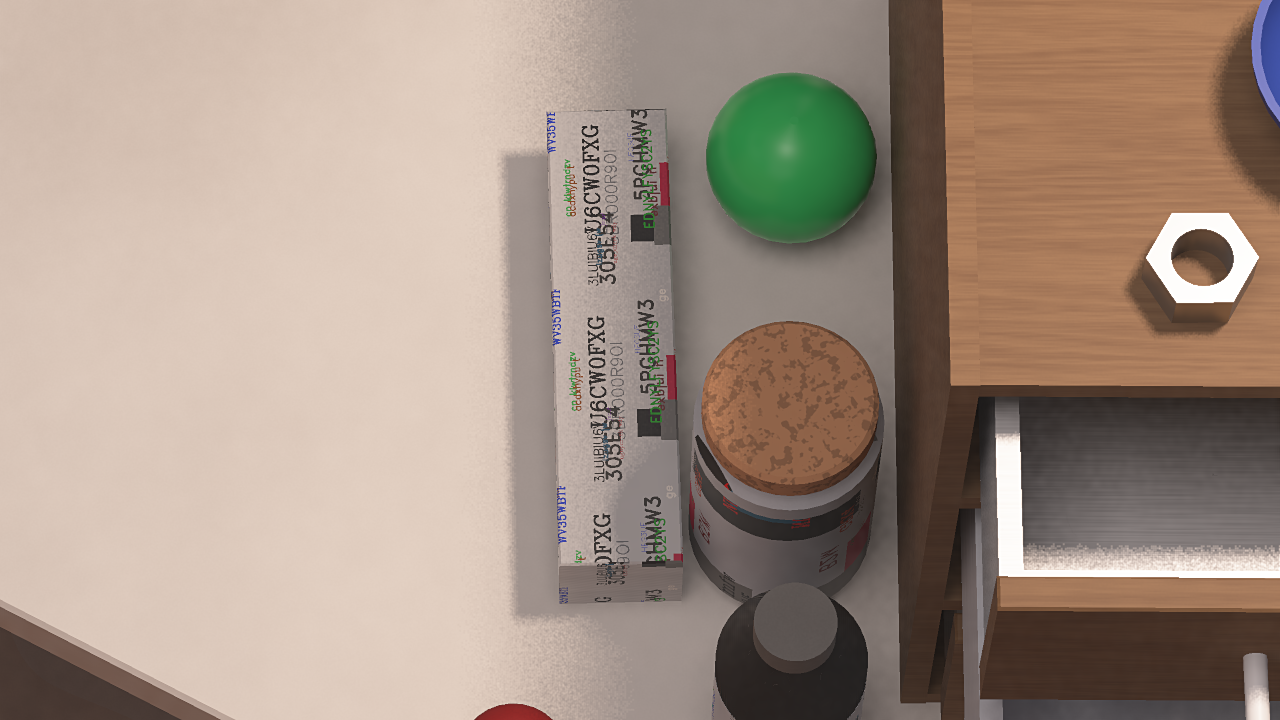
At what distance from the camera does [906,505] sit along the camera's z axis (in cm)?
202.6

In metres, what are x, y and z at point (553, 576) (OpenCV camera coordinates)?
(-0.033, 0.083, 2.079)

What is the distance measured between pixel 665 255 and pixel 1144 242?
0.33 m

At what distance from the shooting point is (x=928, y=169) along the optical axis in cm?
190.2

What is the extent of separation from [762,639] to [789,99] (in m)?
0.25

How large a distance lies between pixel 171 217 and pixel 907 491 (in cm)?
32.5

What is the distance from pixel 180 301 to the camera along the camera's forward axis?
212.3cm

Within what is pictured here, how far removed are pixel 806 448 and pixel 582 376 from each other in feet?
0.45

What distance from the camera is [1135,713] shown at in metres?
1.94

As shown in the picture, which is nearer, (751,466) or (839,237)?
(751,466)

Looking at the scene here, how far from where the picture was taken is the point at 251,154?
2.15 m

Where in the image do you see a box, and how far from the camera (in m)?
(614, 357), 2.069 m

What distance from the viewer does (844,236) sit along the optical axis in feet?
7.01

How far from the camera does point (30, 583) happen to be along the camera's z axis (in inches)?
81.72

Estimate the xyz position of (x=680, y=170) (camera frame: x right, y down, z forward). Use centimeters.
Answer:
(1.6, -7.5, 214.7)

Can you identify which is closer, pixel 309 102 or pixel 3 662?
pixel 309 102

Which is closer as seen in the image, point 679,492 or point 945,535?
point 945,535

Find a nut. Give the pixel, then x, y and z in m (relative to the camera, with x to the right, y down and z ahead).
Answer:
[1208,239], at (0.187, -0.040, 1.785)

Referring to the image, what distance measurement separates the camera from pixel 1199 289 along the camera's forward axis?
177.0cm
